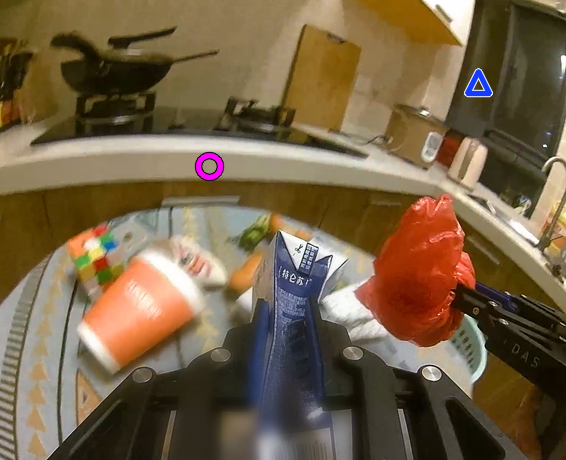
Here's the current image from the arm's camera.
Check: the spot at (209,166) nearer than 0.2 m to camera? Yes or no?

no

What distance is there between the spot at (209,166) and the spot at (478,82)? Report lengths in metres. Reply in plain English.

Straight-line distance, the spot at (209,166) to the spot at (478,82): 1.634 m.

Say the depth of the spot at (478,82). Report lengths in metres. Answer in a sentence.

From the look of it, the spot at (478,82) is 1.013 m from the camera.

